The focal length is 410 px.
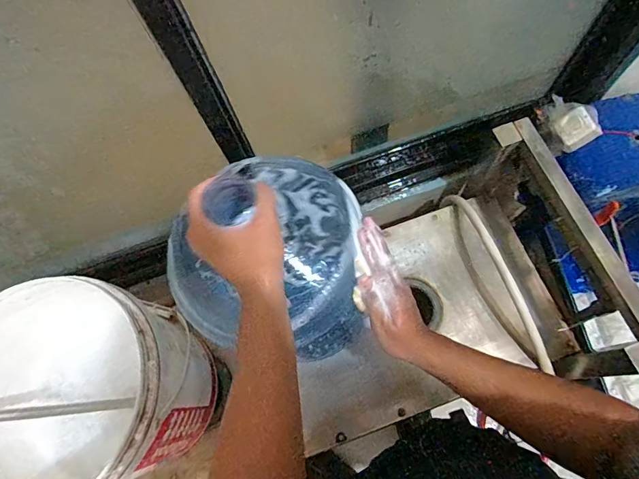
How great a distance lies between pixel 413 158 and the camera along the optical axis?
3.136 feet

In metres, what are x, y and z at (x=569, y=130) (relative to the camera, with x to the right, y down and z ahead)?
(0.464, -0.202, 0.733)

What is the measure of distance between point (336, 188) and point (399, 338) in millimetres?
202

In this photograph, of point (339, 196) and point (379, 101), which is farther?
point (379, 101)

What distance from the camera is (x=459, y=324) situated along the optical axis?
78.8cm

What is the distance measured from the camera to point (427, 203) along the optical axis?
3.219 feet

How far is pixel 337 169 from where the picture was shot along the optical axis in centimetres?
100.6

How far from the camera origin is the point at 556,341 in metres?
0.75

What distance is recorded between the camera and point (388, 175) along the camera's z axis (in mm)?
992

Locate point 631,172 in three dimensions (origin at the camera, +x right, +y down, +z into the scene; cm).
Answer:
(57.6, -12.3, 72.6)

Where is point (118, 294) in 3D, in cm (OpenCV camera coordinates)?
(-27.8, 7.7, 58.0)

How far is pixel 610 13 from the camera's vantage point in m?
0.65

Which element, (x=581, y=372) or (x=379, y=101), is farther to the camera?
(x=379, y=101)

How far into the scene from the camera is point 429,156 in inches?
36.75

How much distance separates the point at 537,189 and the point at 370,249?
0.40 m

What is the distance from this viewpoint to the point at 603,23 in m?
0.67

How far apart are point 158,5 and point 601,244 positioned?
67.8 centimetres

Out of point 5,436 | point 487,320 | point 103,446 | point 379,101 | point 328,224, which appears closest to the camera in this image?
point 328,224

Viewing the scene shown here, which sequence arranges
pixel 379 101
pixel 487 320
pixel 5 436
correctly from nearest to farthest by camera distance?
pixel 5 436, pixel 487 320, pixel 379 101

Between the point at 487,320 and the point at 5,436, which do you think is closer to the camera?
the point at 5,436

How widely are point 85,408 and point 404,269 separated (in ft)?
2.02

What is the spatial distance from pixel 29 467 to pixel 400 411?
0.60m

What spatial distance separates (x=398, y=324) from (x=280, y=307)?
6.21 inches
